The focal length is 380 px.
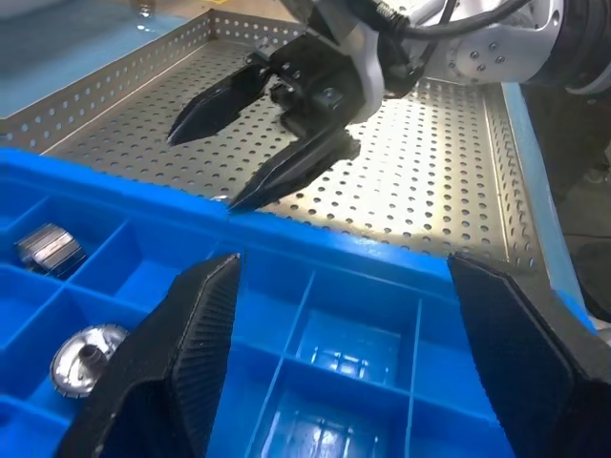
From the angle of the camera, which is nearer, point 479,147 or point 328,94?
point 328,94

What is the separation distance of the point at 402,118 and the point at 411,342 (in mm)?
307

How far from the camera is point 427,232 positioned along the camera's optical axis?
0.936 ft

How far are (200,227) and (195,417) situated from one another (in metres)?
0.143

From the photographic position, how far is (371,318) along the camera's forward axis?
0.678 feet

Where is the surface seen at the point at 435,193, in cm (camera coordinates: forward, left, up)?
(32.1, -11.6, 3.6)

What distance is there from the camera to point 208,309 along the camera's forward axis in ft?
0.252

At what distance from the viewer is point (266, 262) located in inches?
7.96

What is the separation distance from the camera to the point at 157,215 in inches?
8.11

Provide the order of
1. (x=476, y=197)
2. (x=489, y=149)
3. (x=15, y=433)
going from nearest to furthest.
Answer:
(x=15, y=433), (x=476, y=197), (x=489, y=149)

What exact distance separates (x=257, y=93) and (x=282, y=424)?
0.629ft

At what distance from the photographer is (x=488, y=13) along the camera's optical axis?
0.586 ft

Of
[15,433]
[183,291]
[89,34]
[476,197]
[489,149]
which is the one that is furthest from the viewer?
[89,34]

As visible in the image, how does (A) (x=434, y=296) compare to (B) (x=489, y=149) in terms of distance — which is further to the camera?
(B) (x=489, y=149)

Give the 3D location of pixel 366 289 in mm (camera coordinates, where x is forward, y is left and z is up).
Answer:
(194, -33, -29)

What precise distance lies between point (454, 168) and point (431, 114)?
4.26 inches

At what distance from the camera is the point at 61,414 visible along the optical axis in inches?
6.48

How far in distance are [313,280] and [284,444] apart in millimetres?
79

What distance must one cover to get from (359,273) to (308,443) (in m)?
0.082

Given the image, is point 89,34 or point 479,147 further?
point 89,34

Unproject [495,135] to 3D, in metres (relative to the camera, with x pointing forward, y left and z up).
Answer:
(0.384, -0.204, 0.104)

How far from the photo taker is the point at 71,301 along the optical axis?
0.183 meters

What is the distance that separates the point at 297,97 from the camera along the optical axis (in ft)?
0.740
